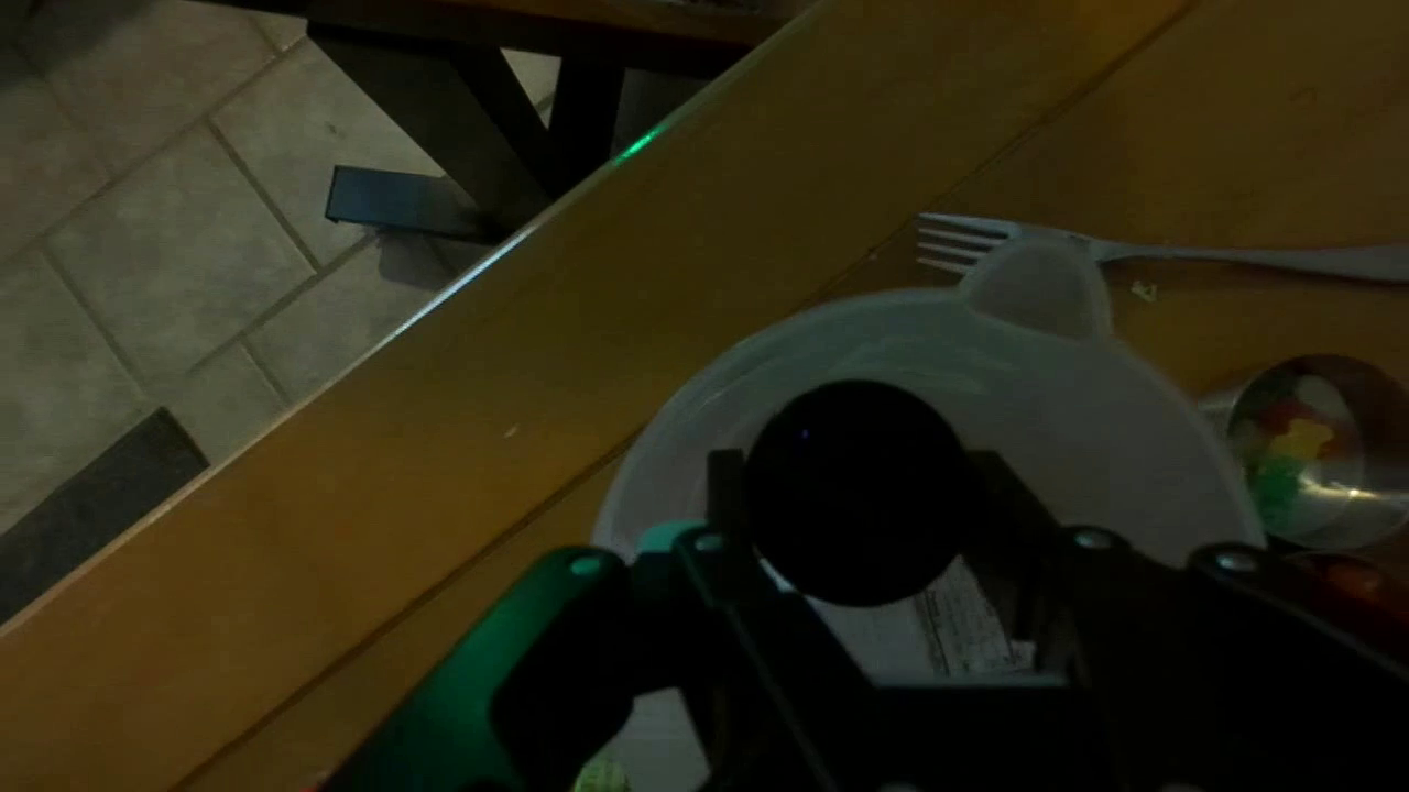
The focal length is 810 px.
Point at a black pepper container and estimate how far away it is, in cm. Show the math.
Location: (854, 484)
Opposite edges: (858, 382), (858, 606)
Size in the image = 606 - 382 = 224 px
Actual size ~ 4.4 cm
Depth = focal length * actual size / size in the image = 810 * 4.4 / 224 = 15.9 cm
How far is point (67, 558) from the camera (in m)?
1.183
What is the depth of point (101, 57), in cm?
126.0
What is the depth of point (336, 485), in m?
0.289
